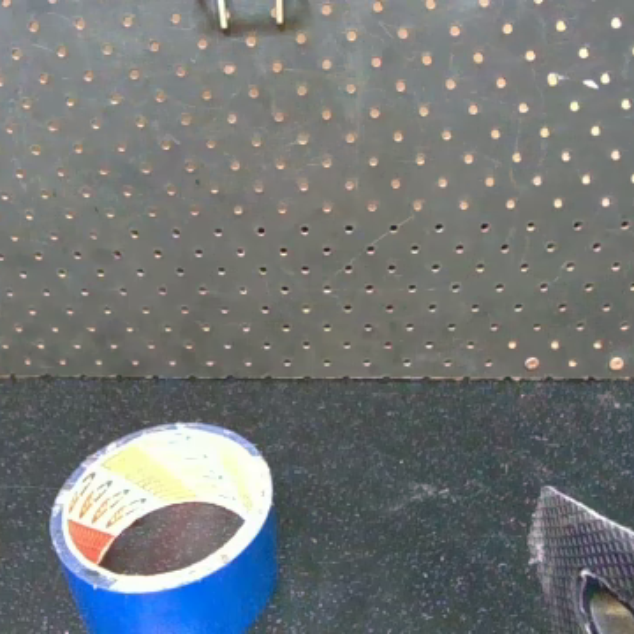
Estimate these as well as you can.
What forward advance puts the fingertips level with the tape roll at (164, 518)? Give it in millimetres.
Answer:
About 137 millimetres
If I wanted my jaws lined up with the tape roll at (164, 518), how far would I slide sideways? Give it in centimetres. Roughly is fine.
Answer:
Left 5 centimetres
